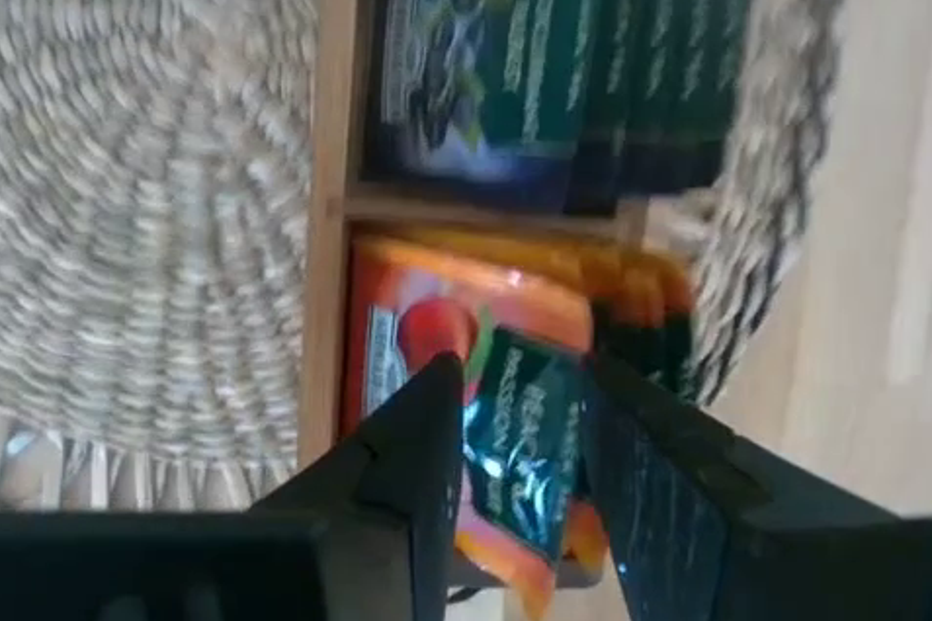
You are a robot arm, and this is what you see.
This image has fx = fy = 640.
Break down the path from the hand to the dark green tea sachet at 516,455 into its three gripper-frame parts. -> 0.002 meters to the right, then 0.018 meters down, then 0.009 meters forward
